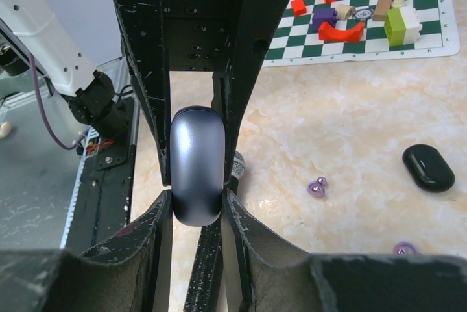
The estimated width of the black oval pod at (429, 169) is 4 cm.
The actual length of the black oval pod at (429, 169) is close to 6 cm.
